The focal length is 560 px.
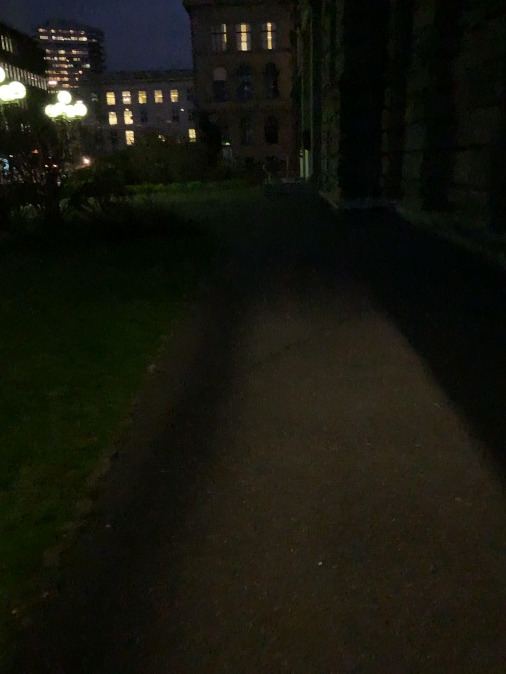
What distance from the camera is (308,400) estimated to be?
3262 millimetres

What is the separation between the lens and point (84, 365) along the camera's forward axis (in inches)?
153

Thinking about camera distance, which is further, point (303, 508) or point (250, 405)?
point (250, 405)

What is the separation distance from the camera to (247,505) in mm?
2326

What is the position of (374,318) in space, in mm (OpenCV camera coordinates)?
(1037, -93, 4734)

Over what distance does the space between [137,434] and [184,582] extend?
115 centimetres

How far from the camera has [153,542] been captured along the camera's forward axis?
2.14m

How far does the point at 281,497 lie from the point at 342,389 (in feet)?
3.75

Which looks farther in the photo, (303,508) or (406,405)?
(406,405)

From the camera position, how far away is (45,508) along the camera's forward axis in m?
2.36

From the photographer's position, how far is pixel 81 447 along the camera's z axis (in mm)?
2848

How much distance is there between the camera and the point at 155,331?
4.63 meters

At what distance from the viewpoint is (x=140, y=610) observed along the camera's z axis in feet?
5.97

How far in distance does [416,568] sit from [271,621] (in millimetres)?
549

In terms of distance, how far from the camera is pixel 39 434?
297 centimetres

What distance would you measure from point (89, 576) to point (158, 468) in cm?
70

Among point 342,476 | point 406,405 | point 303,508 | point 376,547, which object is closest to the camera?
point 376,547

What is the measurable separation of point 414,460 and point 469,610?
0.87 m

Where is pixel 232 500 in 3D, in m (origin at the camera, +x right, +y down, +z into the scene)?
(-0.08, 0.72, 2.37)

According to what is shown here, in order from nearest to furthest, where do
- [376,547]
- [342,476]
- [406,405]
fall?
[376,547]
[342,476]
[406,405]

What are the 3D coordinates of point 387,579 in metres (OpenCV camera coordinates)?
(0.46, 0.85, 1.90)

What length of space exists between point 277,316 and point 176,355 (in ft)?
3.86
